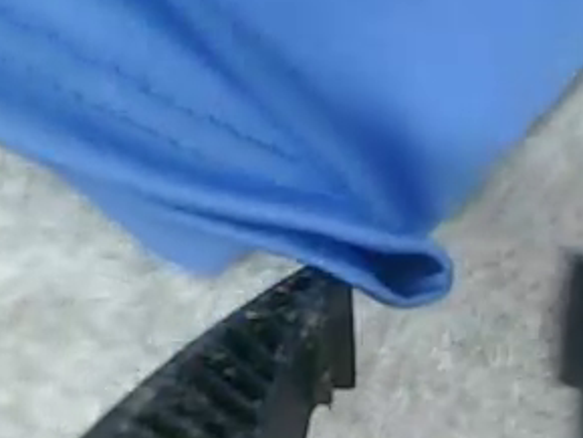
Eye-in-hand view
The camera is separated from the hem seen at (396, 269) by 13 centimeters.
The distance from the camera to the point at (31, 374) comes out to 17 centimeters.
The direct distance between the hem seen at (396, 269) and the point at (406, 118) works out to 2 centimeters.
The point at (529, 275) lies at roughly 15 centimeters from the camera.
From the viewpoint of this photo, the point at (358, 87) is 13 centimeters away.
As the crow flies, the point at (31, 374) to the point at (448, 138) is 9 centimeters.
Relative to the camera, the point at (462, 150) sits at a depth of 13 centimeters.
